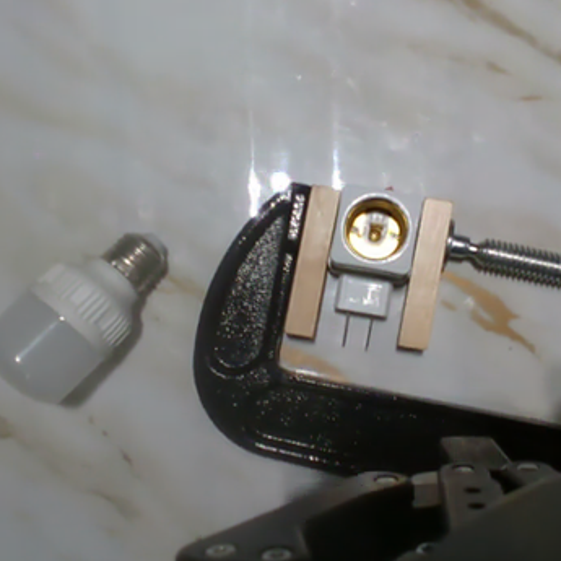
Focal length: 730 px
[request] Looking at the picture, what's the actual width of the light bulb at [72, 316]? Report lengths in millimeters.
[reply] 46 millimeters
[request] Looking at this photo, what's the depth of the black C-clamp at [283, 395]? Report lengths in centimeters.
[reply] 36.7 centimeters
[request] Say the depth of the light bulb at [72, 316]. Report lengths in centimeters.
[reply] 33.2 centimeters
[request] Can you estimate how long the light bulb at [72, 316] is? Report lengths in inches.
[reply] 3.8 inches
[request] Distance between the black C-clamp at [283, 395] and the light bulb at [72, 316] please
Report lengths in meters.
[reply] 0.107 meters
